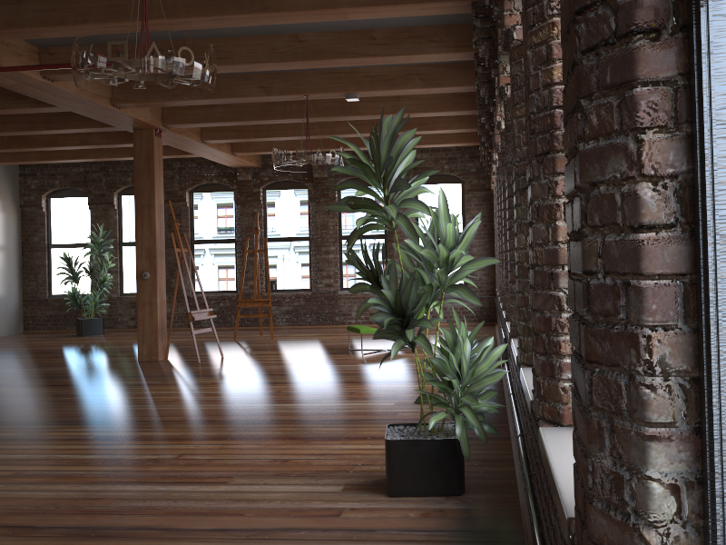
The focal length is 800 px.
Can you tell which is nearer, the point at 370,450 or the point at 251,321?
the point at 370,450

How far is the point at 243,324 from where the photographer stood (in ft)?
51.3

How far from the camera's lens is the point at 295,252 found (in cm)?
1560

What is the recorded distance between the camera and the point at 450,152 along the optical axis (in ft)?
48.9

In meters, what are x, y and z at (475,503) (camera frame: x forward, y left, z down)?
(4.16, -0.58, 1.19)

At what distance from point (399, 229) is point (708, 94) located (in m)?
14.0

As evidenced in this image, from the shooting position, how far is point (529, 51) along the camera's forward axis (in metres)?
2.83

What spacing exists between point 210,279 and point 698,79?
15077 mm

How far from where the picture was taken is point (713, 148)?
1.17m

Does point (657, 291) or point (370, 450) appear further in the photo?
point (370, 450)

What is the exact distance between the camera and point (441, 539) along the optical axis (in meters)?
3.67

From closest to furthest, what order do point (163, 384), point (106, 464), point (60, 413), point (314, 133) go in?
point (106, 464), point (60, 413), point (163, 384), point (314, 133)

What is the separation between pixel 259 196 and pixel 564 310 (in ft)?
43.1

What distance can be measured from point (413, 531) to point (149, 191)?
7962mm

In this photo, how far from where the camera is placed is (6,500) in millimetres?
4547

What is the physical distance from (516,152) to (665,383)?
10.3ft

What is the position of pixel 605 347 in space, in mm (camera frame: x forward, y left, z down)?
(1349, -411, 127)

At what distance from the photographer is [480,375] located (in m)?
4.25

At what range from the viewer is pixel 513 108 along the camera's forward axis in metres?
4.28

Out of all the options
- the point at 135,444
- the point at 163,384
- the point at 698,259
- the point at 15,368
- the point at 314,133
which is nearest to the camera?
the point at 698,259

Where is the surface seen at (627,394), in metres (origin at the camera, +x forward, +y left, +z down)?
(1.30, -0.43, 0.20)

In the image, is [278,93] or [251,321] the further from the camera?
[251,321]

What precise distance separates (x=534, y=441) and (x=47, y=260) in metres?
15.0
